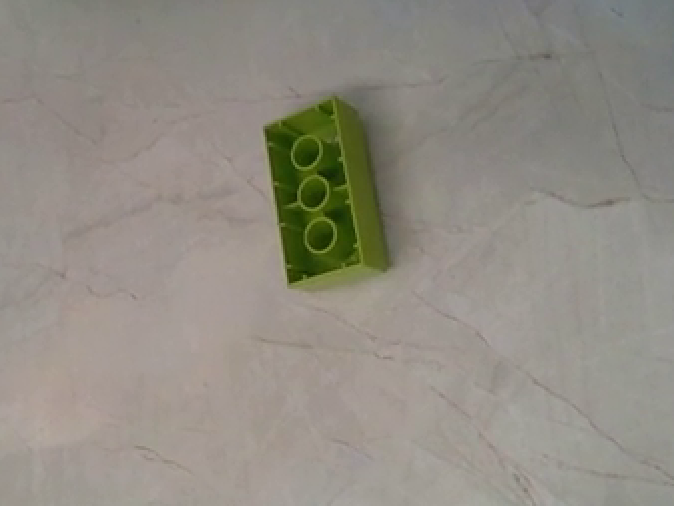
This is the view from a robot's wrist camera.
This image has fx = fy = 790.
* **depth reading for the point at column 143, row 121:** 0.362 m
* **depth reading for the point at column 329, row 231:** 0.290 m
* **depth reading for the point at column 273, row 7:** 0.336 m
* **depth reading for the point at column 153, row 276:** 0.345 m
